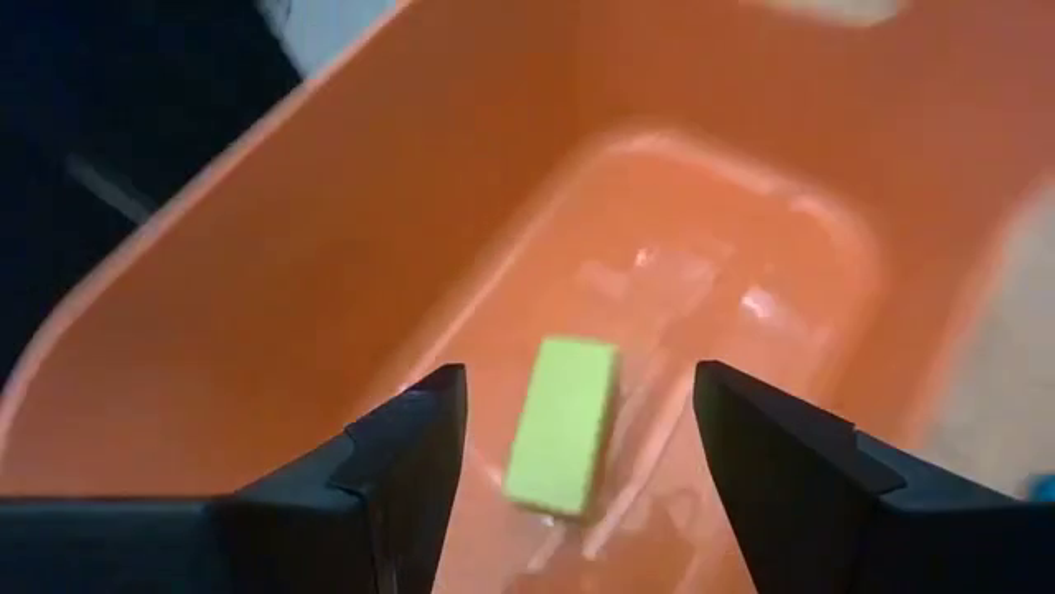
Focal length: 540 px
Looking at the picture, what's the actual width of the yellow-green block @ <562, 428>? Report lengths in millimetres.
30 millimetres
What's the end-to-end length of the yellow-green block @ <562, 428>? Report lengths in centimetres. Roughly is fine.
6 centimetres
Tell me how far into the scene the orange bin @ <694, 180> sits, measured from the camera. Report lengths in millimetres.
262 millimetres
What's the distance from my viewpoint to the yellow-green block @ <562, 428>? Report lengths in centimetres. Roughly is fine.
19 centimetres
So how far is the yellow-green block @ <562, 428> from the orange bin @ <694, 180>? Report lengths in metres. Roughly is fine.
0.14 metres
